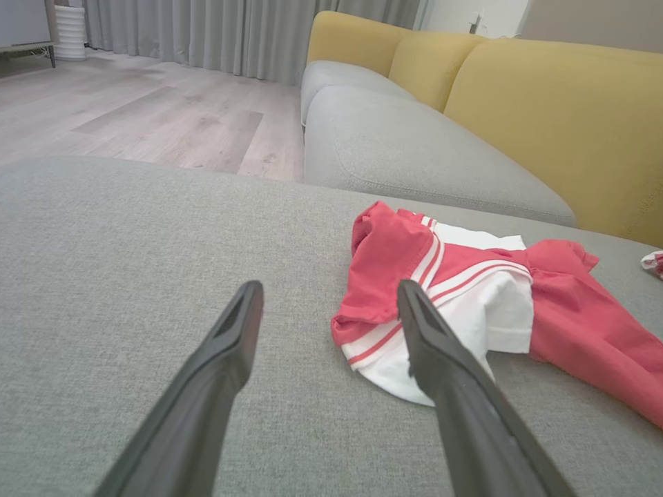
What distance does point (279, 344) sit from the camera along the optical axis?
21.1 centimetres

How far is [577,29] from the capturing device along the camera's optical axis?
4.151ft

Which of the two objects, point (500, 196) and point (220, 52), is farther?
point (220, 52)

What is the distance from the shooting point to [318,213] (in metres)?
0.366

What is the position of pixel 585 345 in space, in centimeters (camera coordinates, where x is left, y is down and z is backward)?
(-16.7, 6.4, -21.6)

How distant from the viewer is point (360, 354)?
8.00 inches

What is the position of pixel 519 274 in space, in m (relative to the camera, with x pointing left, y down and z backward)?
(-0.125, 0.017, -0.223)

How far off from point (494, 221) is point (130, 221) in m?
0.433

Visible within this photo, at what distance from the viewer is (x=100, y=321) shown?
0.199m

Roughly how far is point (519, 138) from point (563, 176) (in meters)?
0.247

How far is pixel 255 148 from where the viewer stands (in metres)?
1.638

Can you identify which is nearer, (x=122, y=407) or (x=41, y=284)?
(x=122, y=407)

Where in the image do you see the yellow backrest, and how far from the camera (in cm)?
(610,138), 72.8 cm

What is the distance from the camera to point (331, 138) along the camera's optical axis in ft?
2.781

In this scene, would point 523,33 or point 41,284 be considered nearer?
point 41,284

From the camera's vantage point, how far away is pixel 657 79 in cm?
66.1

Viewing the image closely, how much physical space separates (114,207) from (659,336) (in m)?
0.517

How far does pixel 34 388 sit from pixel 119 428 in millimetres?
51
